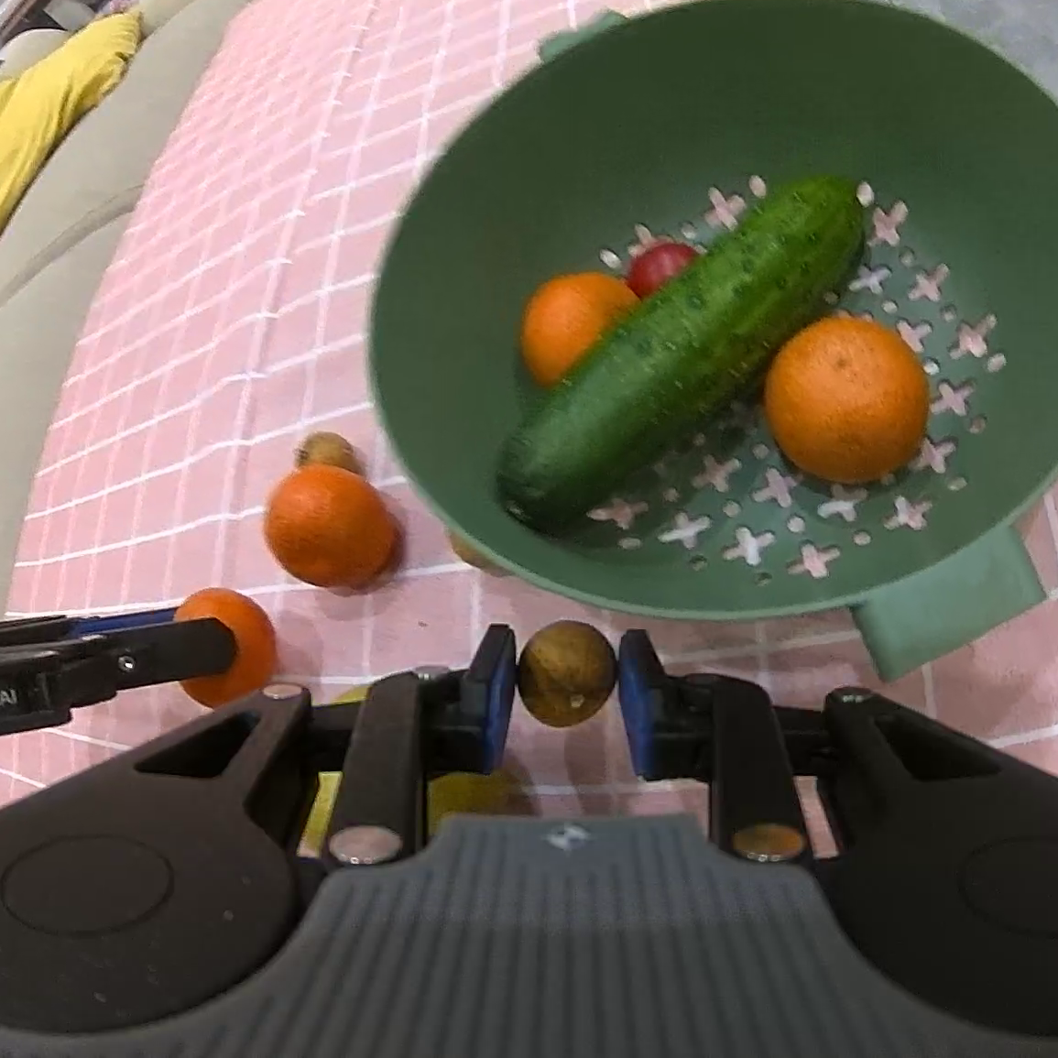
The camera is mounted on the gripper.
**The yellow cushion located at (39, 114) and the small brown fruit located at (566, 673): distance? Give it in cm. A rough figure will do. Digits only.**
135

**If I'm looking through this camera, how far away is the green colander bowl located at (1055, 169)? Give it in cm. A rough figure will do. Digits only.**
13

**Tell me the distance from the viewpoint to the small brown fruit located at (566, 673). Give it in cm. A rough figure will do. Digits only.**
13

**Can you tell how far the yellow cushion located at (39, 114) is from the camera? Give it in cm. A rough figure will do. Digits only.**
81

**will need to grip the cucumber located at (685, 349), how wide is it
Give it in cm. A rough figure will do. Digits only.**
4

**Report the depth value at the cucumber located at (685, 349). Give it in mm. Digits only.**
176

